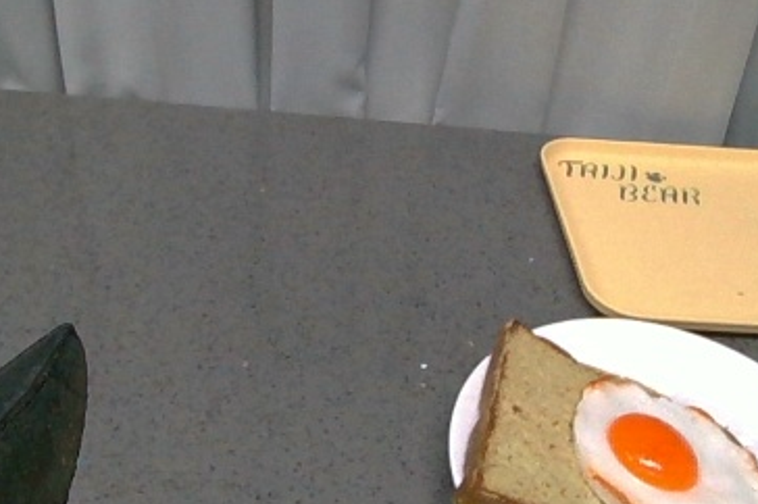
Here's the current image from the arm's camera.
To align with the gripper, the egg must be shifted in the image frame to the left.
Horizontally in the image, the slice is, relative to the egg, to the left.
